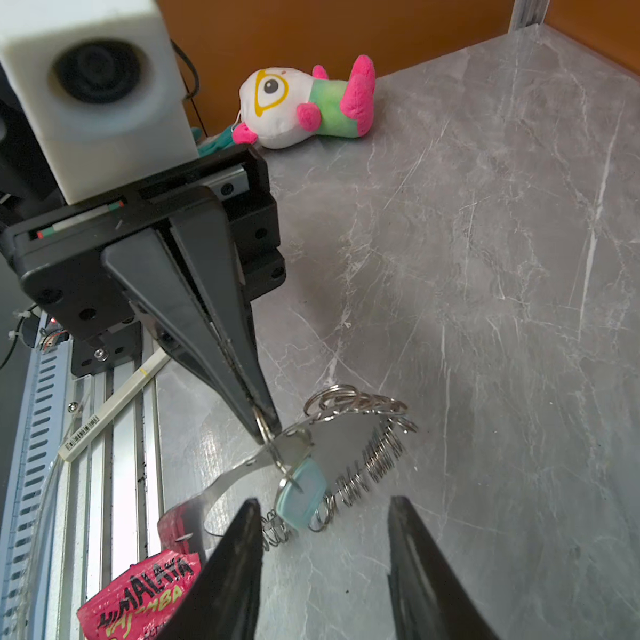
distance from fingertips to the pink packet at 132,607: 25.3cm.
